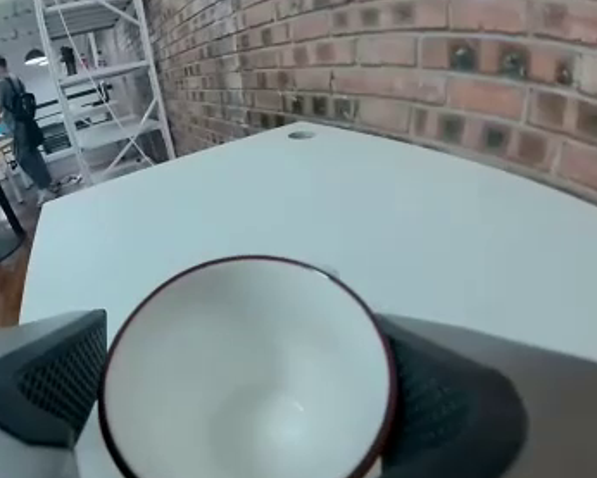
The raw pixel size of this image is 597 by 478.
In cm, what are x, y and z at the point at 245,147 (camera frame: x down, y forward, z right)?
(-17.8, 47.7, -9.8)

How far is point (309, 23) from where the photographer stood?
1.519 ft

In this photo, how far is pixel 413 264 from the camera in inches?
9.25

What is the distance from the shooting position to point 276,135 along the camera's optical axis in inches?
21.04

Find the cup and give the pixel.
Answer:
(245,420)

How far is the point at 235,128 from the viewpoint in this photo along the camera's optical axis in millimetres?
878

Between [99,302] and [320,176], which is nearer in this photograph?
[99,302]

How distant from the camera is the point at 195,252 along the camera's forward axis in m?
0.24

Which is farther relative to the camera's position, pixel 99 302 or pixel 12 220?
pixel 12 220

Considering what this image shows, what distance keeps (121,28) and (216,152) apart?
2.18 metres

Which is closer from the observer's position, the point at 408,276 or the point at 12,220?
the point at 408,276

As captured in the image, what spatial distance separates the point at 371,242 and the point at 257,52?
65.7 centimetres

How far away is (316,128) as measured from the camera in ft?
1.83

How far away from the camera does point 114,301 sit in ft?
0.61

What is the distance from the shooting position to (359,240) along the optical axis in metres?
0.26

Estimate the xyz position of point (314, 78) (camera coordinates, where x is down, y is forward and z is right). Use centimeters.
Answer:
(-36.6, 54.0, 5.3)

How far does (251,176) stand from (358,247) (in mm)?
199

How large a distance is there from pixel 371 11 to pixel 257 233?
45.3 cm
